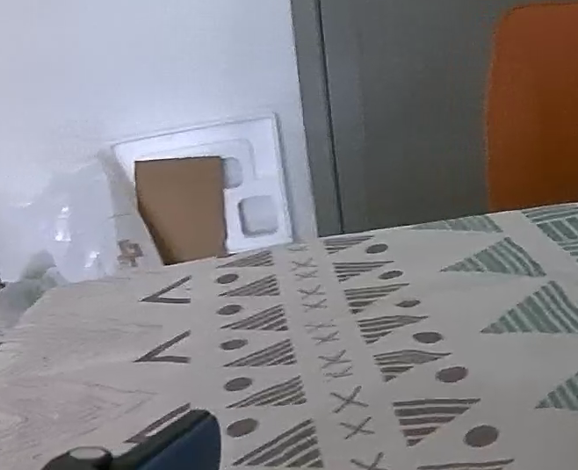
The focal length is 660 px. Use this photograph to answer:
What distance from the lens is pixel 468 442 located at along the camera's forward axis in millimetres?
322

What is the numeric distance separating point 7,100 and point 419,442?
1638 mm

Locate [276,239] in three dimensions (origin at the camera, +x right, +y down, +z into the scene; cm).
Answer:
(-3.5, 1.2, 179.0)

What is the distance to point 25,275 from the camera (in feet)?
5.672

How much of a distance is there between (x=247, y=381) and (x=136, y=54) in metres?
1.396

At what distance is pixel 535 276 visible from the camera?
45.0 cm

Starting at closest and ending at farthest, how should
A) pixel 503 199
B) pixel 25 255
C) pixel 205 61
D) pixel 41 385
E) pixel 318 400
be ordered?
pixel 318 400 < pixel 41 385 < pixel 503 199 < pixel 205 61 < pixel 25 255

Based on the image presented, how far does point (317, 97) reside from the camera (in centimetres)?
167.8

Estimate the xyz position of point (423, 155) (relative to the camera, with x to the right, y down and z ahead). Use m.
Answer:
(0.361, -0.218, 1.739)

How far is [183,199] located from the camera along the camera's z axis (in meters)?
1.718

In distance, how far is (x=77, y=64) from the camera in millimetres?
1624

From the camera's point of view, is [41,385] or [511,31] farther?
[511,31]

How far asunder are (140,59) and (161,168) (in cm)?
28.9

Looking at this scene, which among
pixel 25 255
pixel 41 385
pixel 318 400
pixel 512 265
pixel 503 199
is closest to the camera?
pixel 318 400

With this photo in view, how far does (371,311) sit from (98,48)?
1.400 meters

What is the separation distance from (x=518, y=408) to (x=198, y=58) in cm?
146.0

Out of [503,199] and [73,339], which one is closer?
[73,339]

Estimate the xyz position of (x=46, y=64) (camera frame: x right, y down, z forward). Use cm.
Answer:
(-65.7, -44.6, 161.7)

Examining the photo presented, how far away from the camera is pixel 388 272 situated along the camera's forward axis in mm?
492

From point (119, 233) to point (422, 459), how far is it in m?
1.360

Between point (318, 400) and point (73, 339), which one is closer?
point (318, 400)

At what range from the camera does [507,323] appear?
1.331 ft

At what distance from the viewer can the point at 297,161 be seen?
1748 millimetres
